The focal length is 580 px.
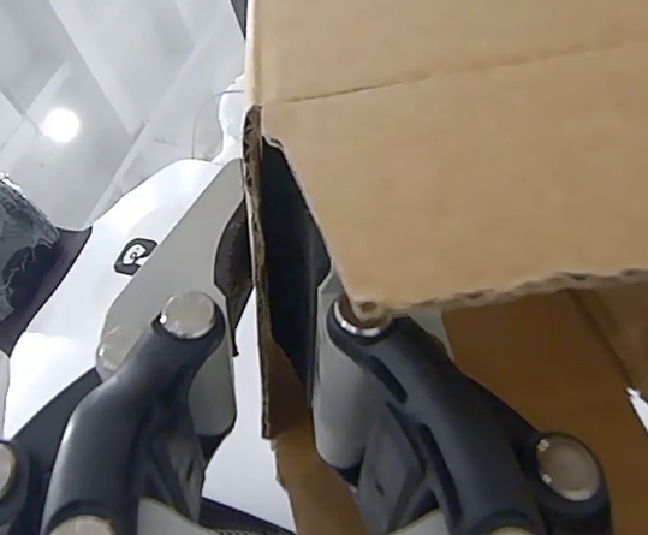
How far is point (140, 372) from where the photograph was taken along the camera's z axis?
8.1 centimetres

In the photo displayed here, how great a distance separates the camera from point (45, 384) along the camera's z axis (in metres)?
0.43

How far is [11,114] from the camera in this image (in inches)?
171.94

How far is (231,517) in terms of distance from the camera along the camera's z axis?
16.75 inches

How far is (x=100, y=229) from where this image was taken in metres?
0.48

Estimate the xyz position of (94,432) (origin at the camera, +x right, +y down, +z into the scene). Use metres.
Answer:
(-0.028, 0.020, 0.074)

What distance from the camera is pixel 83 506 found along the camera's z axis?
0.07 metres

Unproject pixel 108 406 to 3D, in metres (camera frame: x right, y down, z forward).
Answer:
(-0.027, 0.018, 0.076)

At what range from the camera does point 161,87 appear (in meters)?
5.11

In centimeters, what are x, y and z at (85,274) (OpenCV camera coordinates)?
(-18.2, 0.8, 44.4)

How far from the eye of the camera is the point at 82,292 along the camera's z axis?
43.7cm

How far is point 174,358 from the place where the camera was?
0.275 feet
